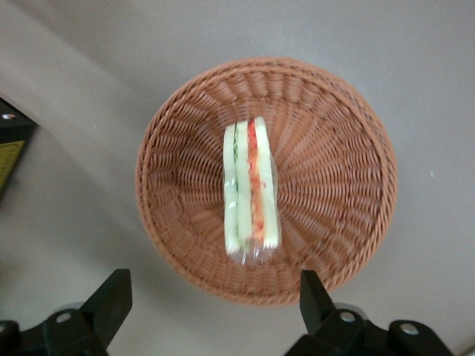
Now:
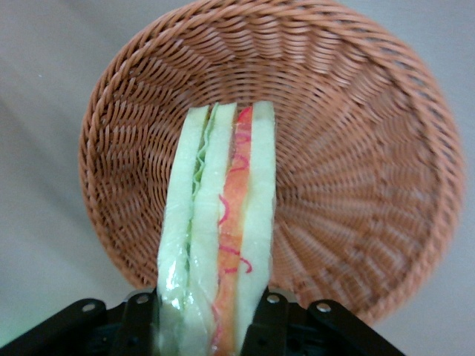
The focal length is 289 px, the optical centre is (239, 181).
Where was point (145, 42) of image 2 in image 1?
[182, 95]
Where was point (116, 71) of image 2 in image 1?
[162, 116]
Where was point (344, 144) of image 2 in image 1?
[318, 145]
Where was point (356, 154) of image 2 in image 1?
[327, 151]
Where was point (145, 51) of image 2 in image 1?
[182, 101]
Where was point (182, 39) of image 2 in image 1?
[204, 91]
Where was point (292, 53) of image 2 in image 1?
[274, 91]
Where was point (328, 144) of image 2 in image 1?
[307, 146]
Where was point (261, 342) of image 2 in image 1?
on the gripper
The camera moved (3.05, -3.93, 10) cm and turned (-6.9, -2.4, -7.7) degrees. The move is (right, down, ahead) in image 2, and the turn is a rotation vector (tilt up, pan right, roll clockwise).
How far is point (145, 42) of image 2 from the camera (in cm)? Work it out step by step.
Same point in image 1: (182, 95)
Lens distortion: small
Without the rotation = (182, 95) rotated by (6.9, 2.4, 7.7) degrees = (207, 50)
Disparity in x = 207 - 145 = 62 px
Pixels from centre = 207 - 239 = -32 px
Depth = (focal length × move right - pixels from centre × move ahead) / disparity = (289 × 3.05 - (-32) × 10) / 62 = (881.45 - (-320)) / 62 = 1201.45 / 62 = 19.4 cm
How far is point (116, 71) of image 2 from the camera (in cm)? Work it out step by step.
Same point in image 1: (162, 116)
Lens distortion: small
Without the rotation = (162, 116) rotated by (6.9, 2.4, 7.7) degrees = (184, 70)
Disparity in x = 184 - 116 = 68 px
Pixels from centre = 184 - 239 = -55 px
Depth = (focal length × move right - pixels from centre × move ahead) / disparity = (289 × 3.05 - (-55) × 10) / 68 = (881.45 - (-550)) / 68 = 1431.45 / 68 = 21.1 cm
